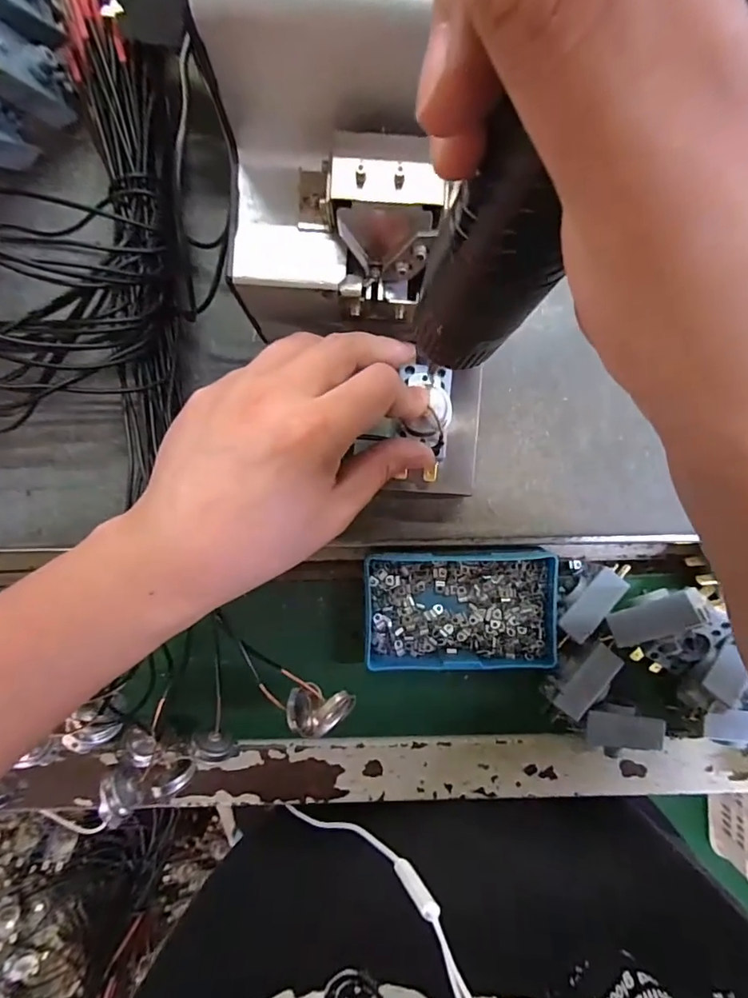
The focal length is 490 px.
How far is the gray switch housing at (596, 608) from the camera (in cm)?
30.1
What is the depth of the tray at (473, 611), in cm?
30.5
